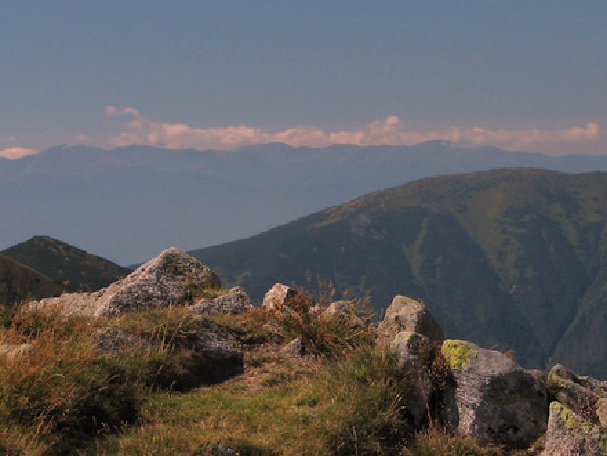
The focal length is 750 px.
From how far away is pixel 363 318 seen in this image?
14008mm

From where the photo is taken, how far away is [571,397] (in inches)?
466

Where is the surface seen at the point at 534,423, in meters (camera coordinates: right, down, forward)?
(3.27, 2.79, 10.83)

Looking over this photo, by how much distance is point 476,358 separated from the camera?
1122 centimetres

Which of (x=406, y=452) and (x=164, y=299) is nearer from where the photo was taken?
(x=406, y=452)

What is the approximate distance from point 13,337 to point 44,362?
2.17 meters

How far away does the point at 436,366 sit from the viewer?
11.1 m

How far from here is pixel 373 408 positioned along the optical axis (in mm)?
10052

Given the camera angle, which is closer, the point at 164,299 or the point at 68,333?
the point at 68,333

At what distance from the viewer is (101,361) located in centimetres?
1054

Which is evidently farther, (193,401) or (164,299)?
(164,299)

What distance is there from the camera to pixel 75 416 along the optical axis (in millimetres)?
9161

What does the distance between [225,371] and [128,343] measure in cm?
172

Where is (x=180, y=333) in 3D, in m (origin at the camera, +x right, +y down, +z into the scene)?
(-2.04, 1.75, 12.22)

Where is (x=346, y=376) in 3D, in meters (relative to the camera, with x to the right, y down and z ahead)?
(0.61, 2.14, 10.78)

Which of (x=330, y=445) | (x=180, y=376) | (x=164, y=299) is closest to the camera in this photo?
(x=330, y=445)

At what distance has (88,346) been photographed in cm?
1063

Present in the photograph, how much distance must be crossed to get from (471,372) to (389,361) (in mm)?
1189

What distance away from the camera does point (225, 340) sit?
12.9 metres

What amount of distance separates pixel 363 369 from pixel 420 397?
34.8 inches

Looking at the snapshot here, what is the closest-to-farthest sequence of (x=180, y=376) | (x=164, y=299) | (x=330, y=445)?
(x=330, y=445) → (x=180, y=376) → (x=164, y=299)

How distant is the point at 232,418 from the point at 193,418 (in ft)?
1.72

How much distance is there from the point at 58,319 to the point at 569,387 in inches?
325
